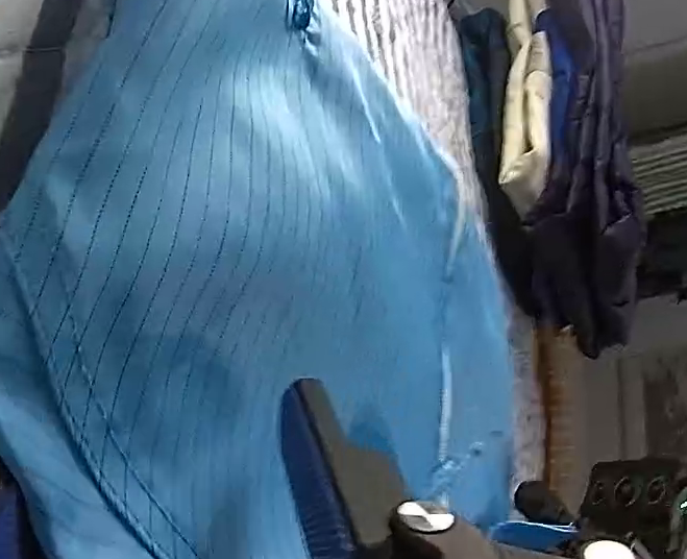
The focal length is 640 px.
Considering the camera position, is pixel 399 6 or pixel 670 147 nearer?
pixel 399 6

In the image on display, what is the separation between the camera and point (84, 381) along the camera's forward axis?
0.104 m

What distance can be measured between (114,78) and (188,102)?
1.8cm

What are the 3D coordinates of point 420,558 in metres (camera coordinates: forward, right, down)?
(0.082, 0.012, 0.037)

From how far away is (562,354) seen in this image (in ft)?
6.796

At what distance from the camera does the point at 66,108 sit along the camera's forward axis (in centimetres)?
11.4

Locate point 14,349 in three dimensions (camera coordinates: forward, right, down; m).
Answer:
(0.096, -0.054, 0.012)

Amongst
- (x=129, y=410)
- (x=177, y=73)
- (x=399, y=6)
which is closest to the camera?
(x=129, y=410)

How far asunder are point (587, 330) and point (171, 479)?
2.135ft

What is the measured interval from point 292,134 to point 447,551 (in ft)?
0.367

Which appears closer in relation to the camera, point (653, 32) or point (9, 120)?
point (9, 120)

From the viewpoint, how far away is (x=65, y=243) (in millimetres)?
107

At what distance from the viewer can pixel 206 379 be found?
126mm

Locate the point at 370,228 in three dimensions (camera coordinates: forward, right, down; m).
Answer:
(0.182, 0.008, -0.014)

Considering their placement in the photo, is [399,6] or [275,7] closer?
[275,7]

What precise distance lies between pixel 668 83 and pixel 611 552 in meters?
3.045

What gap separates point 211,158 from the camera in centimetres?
13.6

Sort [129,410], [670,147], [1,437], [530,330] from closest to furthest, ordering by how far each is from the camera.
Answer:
[1,437]
[129,410]
[530,330]
[670,147]

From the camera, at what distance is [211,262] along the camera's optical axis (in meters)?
0.131

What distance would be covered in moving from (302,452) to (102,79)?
8.3 centimetres

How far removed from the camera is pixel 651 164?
2.352 metres

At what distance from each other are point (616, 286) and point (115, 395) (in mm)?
581

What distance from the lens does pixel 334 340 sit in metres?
0.162
